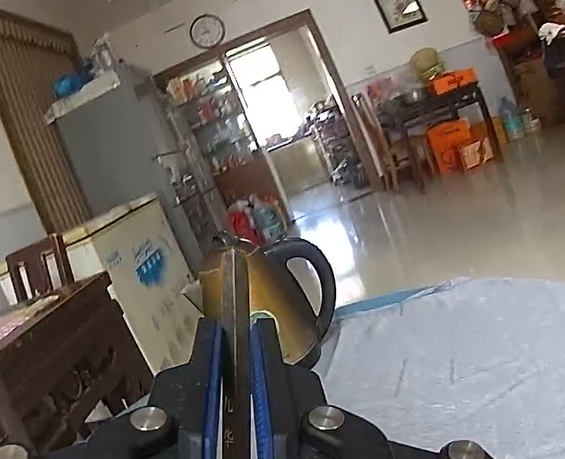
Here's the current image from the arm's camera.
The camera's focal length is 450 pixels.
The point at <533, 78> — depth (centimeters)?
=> 402.9 cm.
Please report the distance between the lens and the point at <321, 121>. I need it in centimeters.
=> Close to 472.9 cm.
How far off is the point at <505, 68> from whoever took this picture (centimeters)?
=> Its depth is about 424.8 cm.
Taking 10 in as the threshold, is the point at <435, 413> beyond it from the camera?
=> yes
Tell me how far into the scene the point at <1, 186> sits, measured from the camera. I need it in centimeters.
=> About 207.4 cm from the camera.
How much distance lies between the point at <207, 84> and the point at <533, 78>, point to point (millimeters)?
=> Roughly 3465 mm in a straight line.
